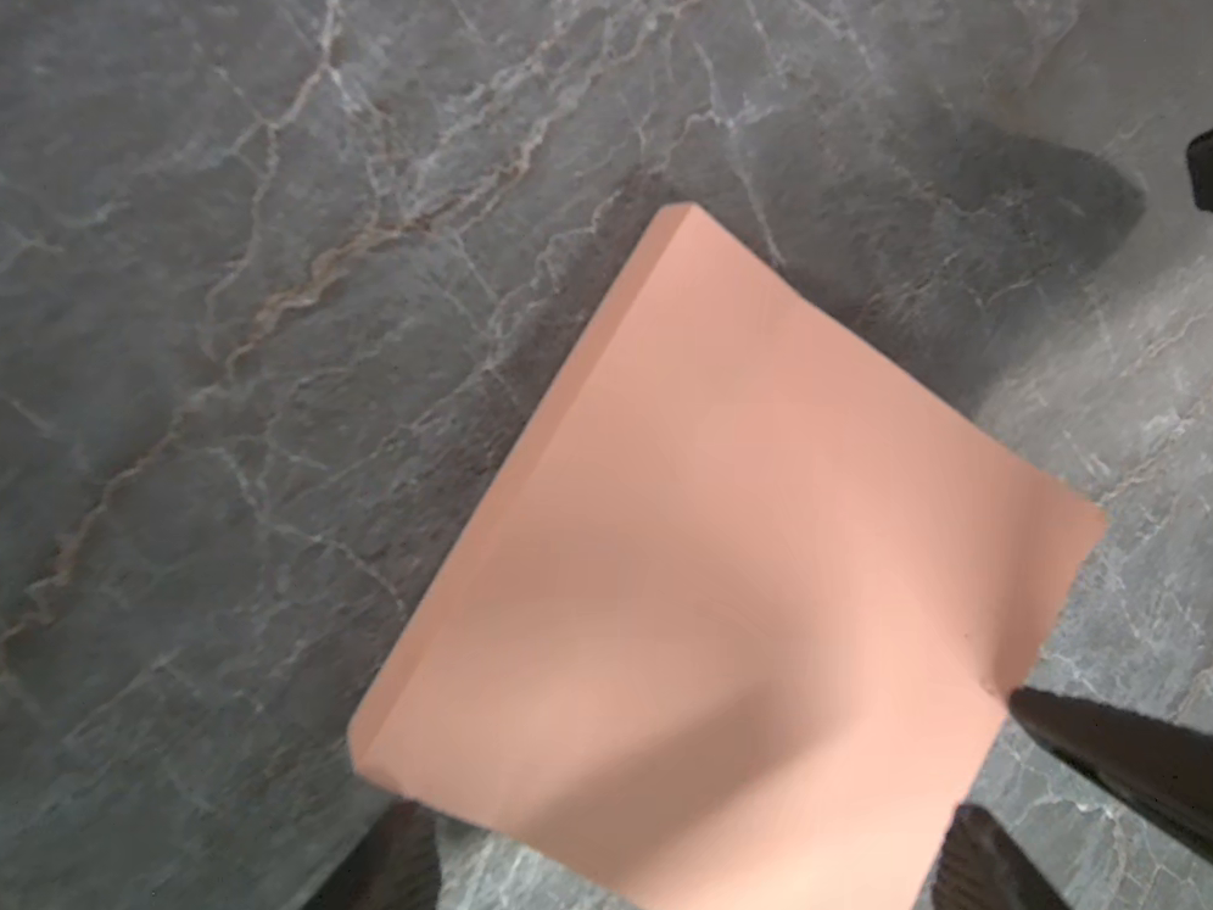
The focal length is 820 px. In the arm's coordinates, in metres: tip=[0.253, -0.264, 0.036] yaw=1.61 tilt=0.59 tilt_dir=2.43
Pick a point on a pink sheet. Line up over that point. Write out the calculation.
Pink sheet: pixel (716, 651)
Going straight down, the gripper lands at: (639, 801)
Error right in the picture ≈ 0.010 m
Error up in the picture ≈ 0.018 m
Picture right, in the arm's axes = (cos(yaw), sin(yaw)) = (cos(1.61), sin(1.61)) = (-0.039, 0.999)
Picture up, in the arm's axes = (-sin(yaw), cos(yaw)) = (-0.999, -0.039)
Move = error right · picture right + error up · picture up = 0.010 · (-0.039, 0.999) + 0.018 · (-0.999, -0.039) = (-0.018, 0.009) m
Target = tip + move = (0.253, -0.264) + (-0.018, 0.009) = (0.235, -0.255) m
Length of the move = √((-0.018)² + 0.009²) = 0.02012 m
Lined up already (within 0.02 m)? 0.02012 ≥ 0.02, so no
